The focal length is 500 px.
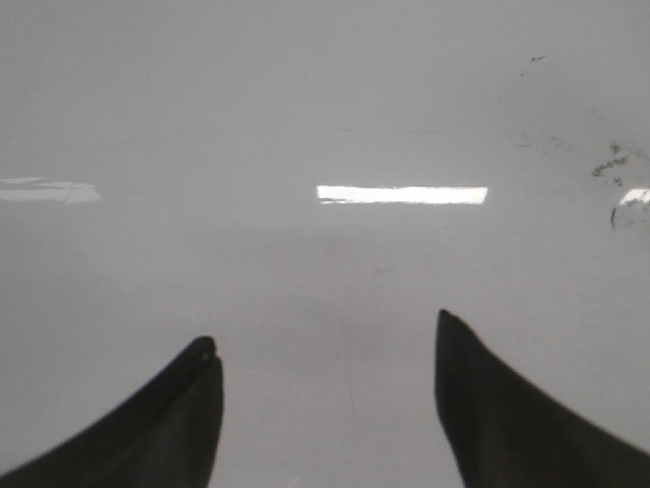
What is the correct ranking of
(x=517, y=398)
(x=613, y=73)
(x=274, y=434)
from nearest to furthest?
(x=517, y=398) → (x=613, y=73) → (x=274, y=434)

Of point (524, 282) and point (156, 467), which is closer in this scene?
point (156, 467)

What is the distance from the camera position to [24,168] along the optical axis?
1.225 feet

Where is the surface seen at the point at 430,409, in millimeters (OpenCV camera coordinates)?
(77, 126, 357)

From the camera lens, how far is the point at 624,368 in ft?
1.134

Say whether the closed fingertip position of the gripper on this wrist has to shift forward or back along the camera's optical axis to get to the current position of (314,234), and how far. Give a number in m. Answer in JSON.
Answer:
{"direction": "forward", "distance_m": 0.241}

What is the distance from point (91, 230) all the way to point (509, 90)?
312 millimetres

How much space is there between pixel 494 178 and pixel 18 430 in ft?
1.310

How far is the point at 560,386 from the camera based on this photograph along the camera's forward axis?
0.349 meters

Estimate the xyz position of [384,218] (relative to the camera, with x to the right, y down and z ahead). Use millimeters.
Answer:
(44, -10, 352)

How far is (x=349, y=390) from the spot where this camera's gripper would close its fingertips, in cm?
25.9

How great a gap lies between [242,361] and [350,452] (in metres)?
0.103

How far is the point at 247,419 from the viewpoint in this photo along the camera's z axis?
370 millimetres

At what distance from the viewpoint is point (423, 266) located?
35.2 cm

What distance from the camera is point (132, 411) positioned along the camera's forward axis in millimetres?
82

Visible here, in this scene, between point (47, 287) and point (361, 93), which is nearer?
point (361, 93)

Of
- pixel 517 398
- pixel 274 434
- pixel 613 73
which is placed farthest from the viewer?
pixel 274 434

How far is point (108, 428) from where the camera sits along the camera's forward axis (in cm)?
7.7

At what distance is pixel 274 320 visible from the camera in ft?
1.192

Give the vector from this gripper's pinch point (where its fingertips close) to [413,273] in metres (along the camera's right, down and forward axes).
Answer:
(0.062, -0.002, 0.237)

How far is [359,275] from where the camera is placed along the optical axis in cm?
35.6

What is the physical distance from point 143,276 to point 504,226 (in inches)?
10.26

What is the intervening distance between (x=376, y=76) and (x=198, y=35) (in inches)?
5.05

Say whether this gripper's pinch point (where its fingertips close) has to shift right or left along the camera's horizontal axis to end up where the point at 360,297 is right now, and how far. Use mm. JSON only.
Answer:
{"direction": "right", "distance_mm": 24}

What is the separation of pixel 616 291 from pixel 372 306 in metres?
0.166

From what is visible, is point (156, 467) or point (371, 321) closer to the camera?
point (156, 467)

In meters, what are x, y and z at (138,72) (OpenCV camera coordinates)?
(-0.131, -0.114, 0.360)
